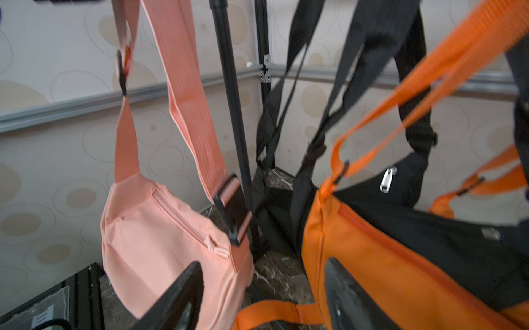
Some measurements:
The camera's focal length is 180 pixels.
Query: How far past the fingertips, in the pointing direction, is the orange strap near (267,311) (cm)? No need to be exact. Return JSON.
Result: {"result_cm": 17}
